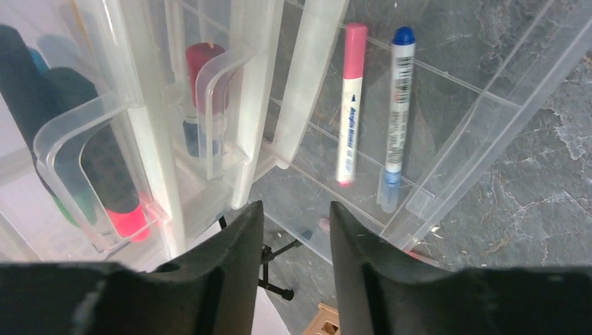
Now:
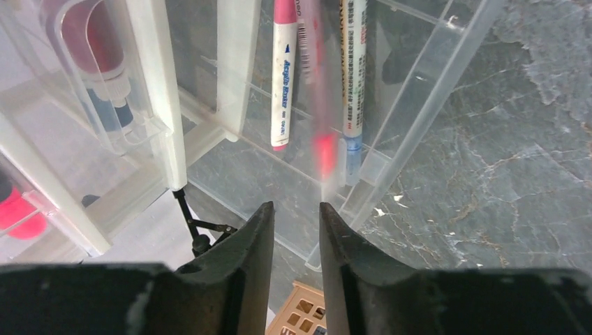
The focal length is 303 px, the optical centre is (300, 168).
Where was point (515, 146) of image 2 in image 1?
[546, 191]
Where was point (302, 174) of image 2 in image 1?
[345, 201]
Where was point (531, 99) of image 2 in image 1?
[561, 154]
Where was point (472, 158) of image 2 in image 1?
[506, 199]
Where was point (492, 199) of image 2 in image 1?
[523, 236]
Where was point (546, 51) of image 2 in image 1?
[573, 118]
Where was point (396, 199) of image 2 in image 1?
[432, 230]
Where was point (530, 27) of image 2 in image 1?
[560, 99]
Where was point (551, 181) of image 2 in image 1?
[578, 224]
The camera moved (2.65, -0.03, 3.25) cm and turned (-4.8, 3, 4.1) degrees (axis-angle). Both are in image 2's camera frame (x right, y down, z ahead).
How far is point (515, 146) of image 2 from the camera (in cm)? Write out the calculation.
In image 1: (546, 191)
Lens distortion: small
With the camera's turn undone = (546, 191) rotated by (4.8, -3, -4.1) degrees = (521, 149)
Disparity in x = 521 − 515 = 6 px, too small to triangulate
Depth by eye ≈ 14.3 cm
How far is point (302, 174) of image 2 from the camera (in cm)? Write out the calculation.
In image 1: (345, 201)
Lens distortion: small
With the camera's turn undone = (345, 201) rotated by (4.8, -3, -4.1) degrees = (330, 173)
Disparity in x = 330 − 302 = 28 px
Pixels from centre = 330 − 300 = 30 px
Depth = (focal length × move right − pixels from centre × move ahead) ÷ disparity = (303 × 2.65 − 30 × 3.25) ÷ 28 = (802.95 − 97.5) ÷ 28 = 705.45 ÷ 28 = 25.2 cm
